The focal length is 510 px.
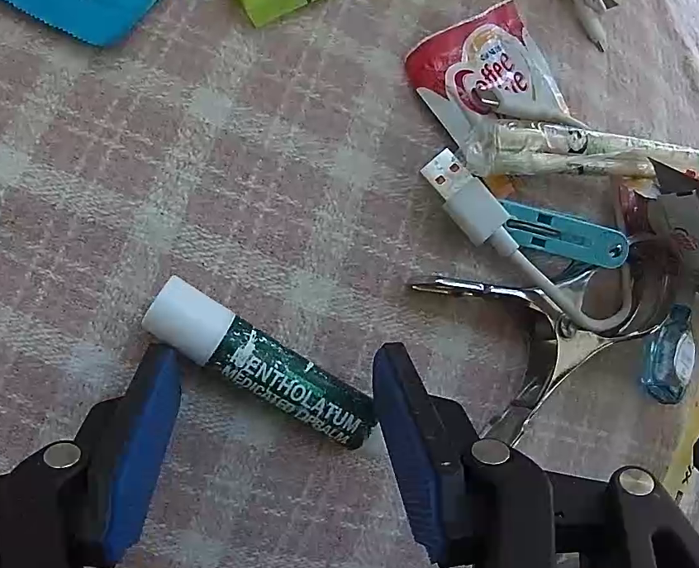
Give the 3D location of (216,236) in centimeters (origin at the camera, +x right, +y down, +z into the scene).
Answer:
(-3.5, -1.2, 13.0)

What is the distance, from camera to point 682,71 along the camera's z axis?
8.97 inches

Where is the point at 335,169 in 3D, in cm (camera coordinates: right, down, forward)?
(-0.4, -3.3, 14.4)

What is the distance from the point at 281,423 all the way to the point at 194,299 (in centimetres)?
4.1

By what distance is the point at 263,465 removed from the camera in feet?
0.420

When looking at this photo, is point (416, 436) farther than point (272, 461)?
No

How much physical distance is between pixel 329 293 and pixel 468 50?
95mm

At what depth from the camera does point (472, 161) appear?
134 mm

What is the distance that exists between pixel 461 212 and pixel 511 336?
0.046m

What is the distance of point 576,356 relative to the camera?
0.146 m

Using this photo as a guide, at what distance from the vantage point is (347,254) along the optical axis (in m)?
0.142

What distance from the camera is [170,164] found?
0.417 feet

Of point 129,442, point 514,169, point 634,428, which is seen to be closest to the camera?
point 129,442

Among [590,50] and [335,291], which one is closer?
[335,291]

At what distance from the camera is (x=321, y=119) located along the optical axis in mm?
144

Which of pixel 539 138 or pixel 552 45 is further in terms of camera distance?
pixel 552 45

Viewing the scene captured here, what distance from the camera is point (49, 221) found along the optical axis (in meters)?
0.114

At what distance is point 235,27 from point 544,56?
0.126m

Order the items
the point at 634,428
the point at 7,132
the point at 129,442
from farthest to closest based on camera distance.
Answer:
the point at 634,428, the point at 7,132, the point at 129,442

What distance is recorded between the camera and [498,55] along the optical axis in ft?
0.537

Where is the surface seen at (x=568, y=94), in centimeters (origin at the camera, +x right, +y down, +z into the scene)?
(9.3, -7.4, 18.5)

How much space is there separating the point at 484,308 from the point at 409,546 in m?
0.077
